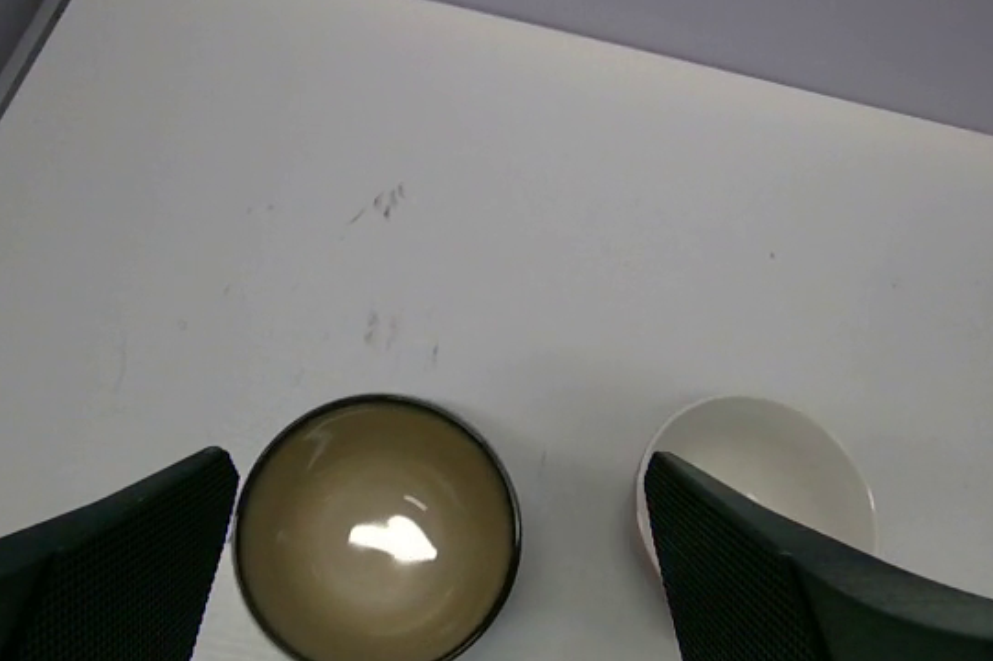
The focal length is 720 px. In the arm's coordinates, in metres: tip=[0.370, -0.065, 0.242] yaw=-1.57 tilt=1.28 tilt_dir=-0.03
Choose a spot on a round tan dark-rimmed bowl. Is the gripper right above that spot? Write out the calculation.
Round tan dark-rimmed bowl: pixel (377, 548)
Spot straight below the gripper: (405, 586)
Error right in the picture ~ -0.015 m
Error up in the picture ~ 0.018 m
Picture right, in the arm's axes = (cos(yaw), sin(yaw)) = (cos(-1.57), sin(-1.57)) = (0.001, -1.000)
Picture up, in the arm's axes = (-sin(yaw), cos(yaw)) = (1.000, 0.001)
Move = error right * picture right + error up * picture up = -0.015 * (0.001, -1.000) + 0.018 * (1.000, 0.001) = (0.018, 0.015) m
Goal = tip + move = (0.370, -0.065) + (0.018, 0.015) = (0.388, -0.050) m
Distance to move = sqrt(0.018**2 + 0.015**2) = 0.023 m
Lined up (within 0.02 m)? 0.023 >= 0.02, so no
